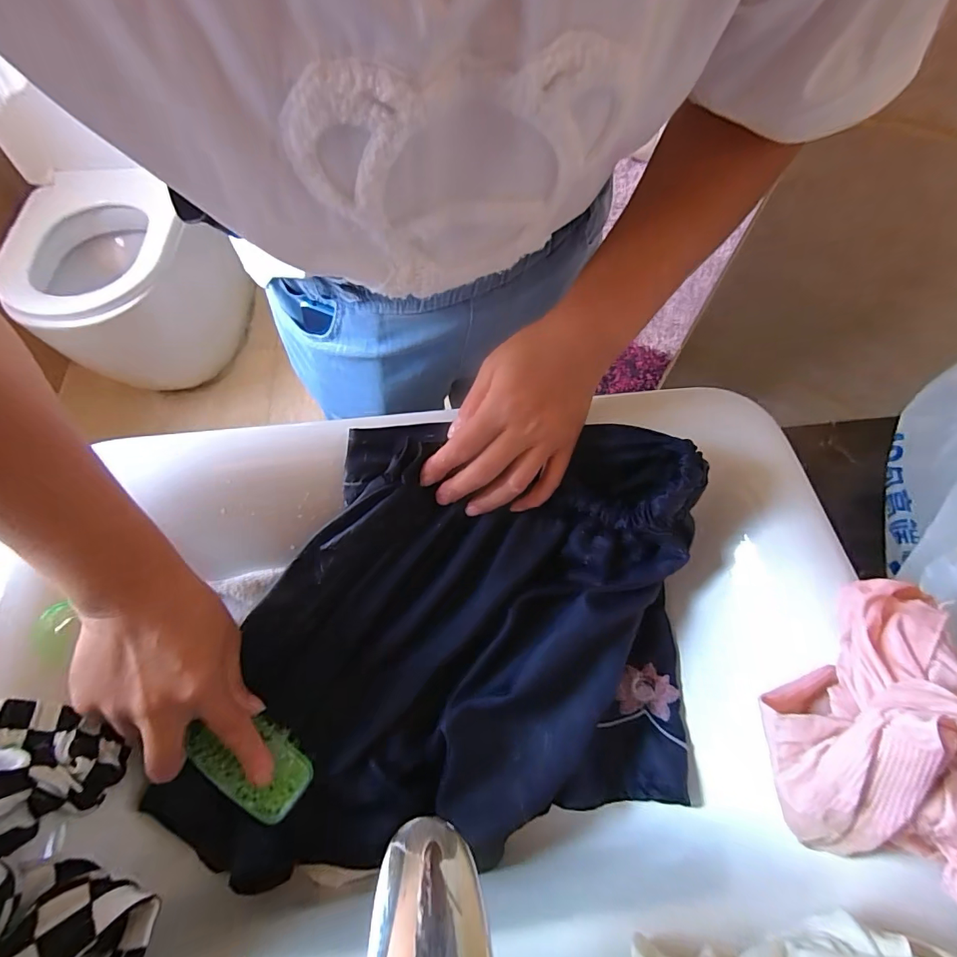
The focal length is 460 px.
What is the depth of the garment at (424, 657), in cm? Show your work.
Opposite edges: (140, 800), (690, 800)
Physical size ≈ 37.3 cm
Apparent size = 690 − 140 = 550 px
Distance = focal length × physical size ÷ apparent size = 460 × 37.3 ÷ 550 = 31.2 cm
